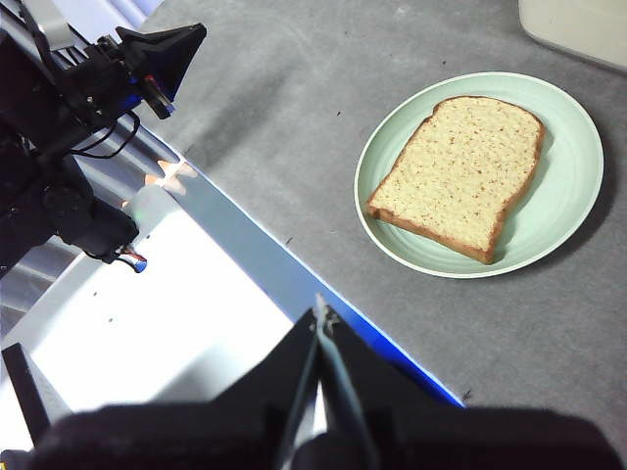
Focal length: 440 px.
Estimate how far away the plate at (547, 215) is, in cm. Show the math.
Real size: about 19.8 cm
Edges: (356, 175), (602, 175)
Apparent size = 602 - 356 = 246 px
Depth = focal length * real size / apparent size = 440 * 19.8 / 246 = 35.4 cm
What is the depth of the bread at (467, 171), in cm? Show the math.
Real size: about 11.0 cm
Edges: (406, 142), (520, 197)
Apparent size = sqrt((520 - 406)^2 + (197 - 142)^2) = 127 px
Depth = focal length * real size / apparent size = 440 * 11.0 / 127 = 38.1 cm
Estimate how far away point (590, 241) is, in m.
0.331
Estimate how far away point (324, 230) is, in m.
0.433
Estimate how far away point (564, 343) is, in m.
0.311
